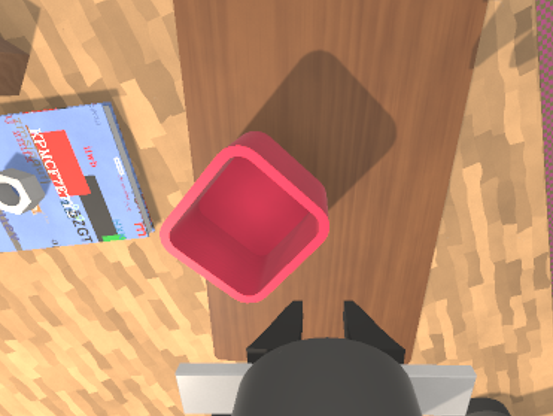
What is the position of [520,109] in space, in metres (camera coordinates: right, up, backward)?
(0.206, 0.080, -0.258)

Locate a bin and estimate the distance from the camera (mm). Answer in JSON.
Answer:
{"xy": [248, 218], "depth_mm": 315}

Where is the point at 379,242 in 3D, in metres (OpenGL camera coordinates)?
(0.104, -0.036, -0.311)

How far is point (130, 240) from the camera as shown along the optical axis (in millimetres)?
344

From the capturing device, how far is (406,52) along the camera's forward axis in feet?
0.84

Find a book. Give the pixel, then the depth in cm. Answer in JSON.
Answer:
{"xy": [61, 164], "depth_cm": 31.0}

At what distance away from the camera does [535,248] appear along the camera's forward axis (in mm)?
295

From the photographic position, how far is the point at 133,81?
29.2 cm

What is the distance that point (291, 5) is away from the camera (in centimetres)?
25.6

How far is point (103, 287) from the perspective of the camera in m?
0.37

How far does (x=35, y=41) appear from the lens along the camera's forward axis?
0.29m

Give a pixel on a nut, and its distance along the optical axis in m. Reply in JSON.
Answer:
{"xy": [8, 196], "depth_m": 0.317}

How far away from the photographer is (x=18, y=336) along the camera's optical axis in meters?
0.41
